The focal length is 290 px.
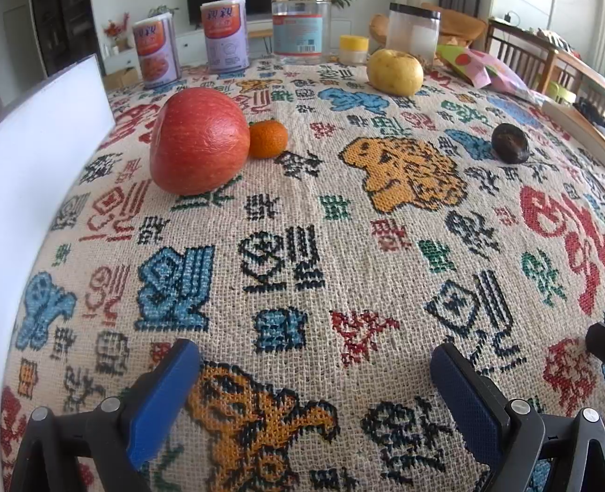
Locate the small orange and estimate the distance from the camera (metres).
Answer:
[268, 139], 0.185 metres

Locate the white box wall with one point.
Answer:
(13, 197)

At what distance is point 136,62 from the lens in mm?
1973

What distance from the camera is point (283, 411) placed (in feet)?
0.31

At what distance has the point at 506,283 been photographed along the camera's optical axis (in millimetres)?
126

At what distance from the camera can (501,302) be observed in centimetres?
11.9

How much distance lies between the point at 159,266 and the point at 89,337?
2.17 inches

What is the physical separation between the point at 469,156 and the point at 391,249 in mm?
141

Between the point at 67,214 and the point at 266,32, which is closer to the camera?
the point at 67,214

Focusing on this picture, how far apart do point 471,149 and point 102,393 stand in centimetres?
31.2

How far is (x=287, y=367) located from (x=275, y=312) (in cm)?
2.5

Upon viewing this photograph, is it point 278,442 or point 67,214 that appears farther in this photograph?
point 67,214

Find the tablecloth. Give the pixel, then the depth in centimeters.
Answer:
(317,215), 15.9 centimeters

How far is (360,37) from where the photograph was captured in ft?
1.17

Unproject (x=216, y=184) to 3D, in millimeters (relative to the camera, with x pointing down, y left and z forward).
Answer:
(-36, 50, 161)

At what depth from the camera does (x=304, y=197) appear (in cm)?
16.7

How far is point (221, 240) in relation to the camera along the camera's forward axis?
0.15 m

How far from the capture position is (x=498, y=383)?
93mm

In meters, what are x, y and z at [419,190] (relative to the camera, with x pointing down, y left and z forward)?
(-0.036, -0.075, 0.173)

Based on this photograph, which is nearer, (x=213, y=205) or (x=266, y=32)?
(x=213, y=205)
